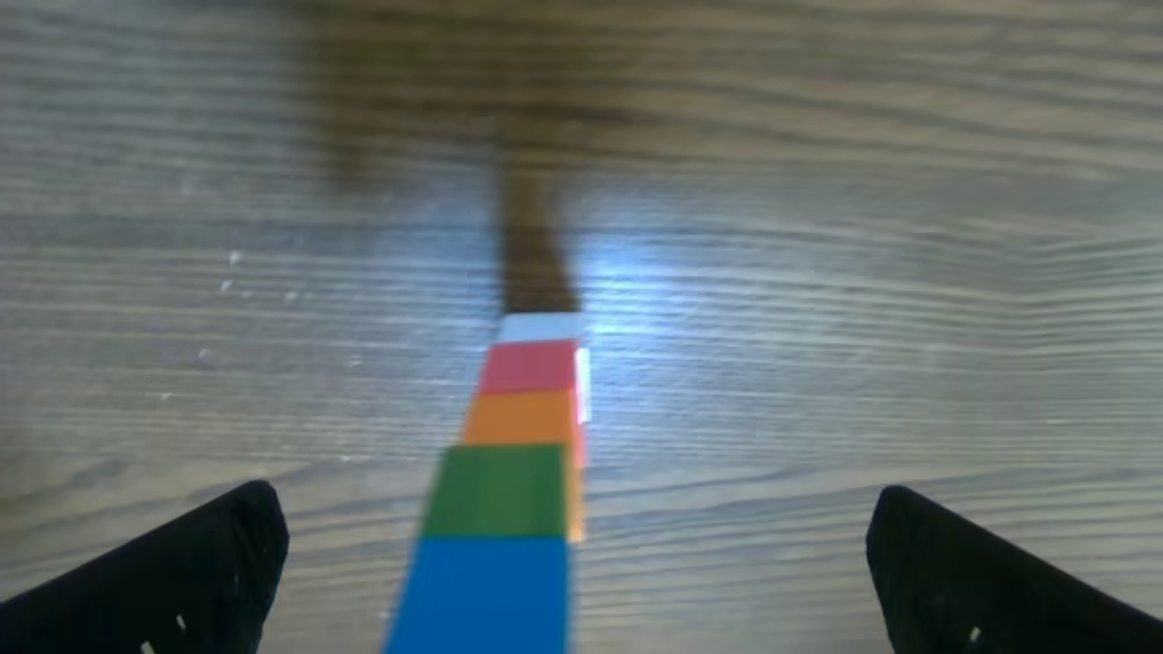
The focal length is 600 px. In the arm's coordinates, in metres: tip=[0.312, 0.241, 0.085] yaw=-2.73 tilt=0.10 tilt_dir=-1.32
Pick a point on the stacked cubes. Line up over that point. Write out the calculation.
Stacked cubes: at (518, 482)
Spot straight below the gripper: (580, 408)
Gap right in the image: about -0.011 m
Gap up in the image: about -0.004 m
Image right, in the arm's axes = (cos(yaw), sin(yaw)) = (cos(-2.73), sin(-2.73)) = (-0.916, -0.400)
Image up, in the arm's axes = (-sin(yaw), cos(yaw)) = (0.400, -0.916)
Move = gap right * image right + gap up * image up = -0.011 * (-0.916, -0.400) + (-0.004) * (0.400, -0.916) = (0.008, 0.008) m
Target = tip + move = (0.312, 0.241) + (0.008, 0.008) = (0.320, 0.249) m
Length of the move = sqrt(0.008^2 + 0.008^2) = 0.011 m
Lined up to begin with (within 0.02 m)? 0.011 < 0.02, so yes
